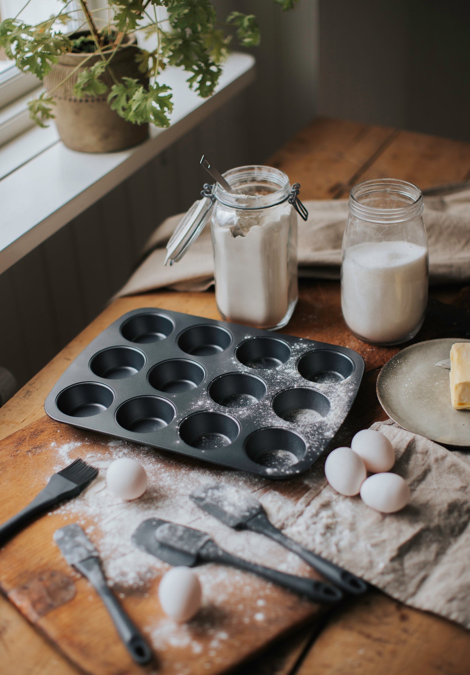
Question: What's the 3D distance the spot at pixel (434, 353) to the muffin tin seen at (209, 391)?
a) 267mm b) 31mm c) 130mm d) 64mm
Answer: a

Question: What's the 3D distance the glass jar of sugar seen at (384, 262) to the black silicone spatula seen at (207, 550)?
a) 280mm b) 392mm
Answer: b

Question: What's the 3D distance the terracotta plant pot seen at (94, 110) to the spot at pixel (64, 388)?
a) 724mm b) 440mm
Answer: b

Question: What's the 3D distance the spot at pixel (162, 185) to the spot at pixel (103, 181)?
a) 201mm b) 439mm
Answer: b

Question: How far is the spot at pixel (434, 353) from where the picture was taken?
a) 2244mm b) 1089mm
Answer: b

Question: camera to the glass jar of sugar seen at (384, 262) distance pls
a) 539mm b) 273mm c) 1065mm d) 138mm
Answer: c

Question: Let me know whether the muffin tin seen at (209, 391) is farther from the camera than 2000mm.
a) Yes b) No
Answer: b

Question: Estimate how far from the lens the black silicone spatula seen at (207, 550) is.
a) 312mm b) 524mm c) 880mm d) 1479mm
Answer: c

